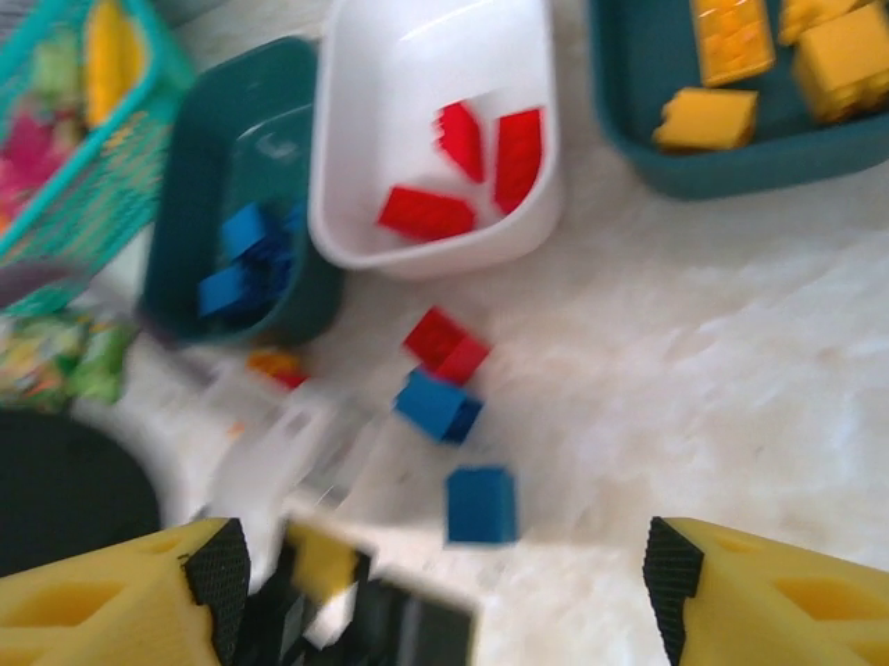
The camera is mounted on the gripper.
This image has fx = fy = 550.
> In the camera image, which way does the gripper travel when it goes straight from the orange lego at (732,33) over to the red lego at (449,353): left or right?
Left.
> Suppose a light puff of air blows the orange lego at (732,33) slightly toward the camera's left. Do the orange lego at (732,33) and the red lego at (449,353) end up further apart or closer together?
Closer together.
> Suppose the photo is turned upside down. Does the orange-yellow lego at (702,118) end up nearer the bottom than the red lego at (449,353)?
Yes.
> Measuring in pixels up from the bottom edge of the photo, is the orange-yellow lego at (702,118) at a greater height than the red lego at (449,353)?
Yes.
